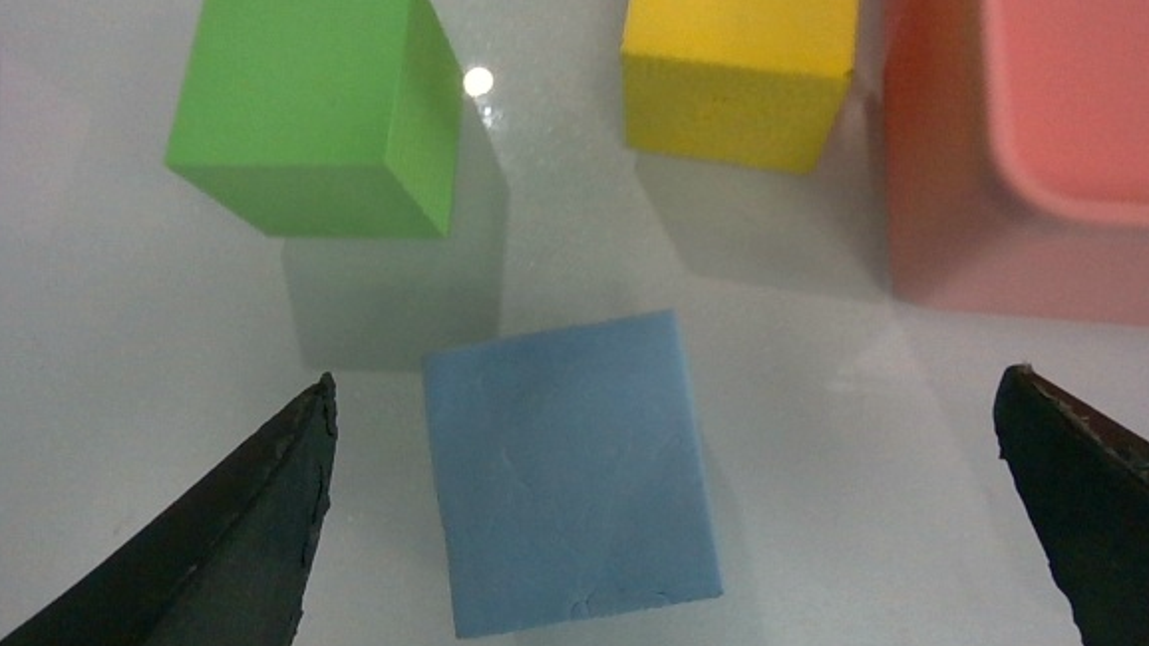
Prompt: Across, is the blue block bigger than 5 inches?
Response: no

